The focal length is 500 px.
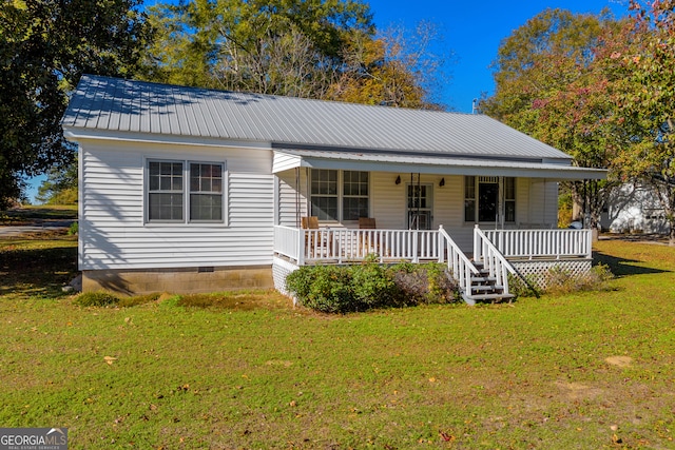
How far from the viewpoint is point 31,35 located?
14.4 metres

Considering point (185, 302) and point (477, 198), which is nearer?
point (185, 302)

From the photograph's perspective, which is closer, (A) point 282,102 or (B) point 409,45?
(A) point 282,102

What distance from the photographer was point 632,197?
3203 centimetres

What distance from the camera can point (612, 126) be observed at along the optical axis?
2255cm

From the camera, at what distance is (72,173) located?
29141 mm

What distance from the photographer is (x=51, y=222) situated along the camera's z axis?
3241 cm

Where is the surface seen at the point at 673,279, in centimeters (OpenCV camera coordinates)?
(937, 153, 1390)

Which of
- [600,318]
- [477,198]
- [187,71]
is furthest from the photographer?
[187,71]

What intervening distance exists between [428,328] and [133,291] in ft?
21.6

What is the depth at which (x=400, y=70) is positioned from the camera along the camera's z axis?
104ft

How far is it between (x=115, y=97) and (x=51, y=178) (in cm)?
2375

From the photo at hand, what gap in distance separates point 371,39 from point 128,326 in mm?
31766

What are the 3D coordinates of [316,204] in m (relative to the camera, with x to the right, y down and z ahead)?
(-0.53, -0.52, 12.91)

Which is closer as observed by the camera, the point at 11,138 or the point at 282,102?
the point at 11,138

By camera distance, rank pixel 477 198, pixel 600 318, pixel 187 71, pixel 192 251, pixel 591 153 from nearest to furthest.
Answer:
pixel 600 318
pixel 192 251
pixel 477 198
pixel 591 153
pixel 187 71

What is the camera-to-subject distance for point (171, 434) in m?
4.37

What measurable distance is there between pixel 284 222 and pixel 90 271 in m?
4.48

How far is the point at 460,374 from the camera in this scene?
6.14 metres

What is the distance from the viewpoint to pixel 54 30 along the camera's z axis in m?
15.3

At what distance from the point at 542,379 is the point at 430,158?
8133 millimetres

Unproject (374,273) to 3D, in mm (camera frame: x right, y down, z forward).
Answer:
(759, 984, 10109)

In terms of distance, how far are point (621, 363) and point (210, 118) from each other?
10119 millimetres
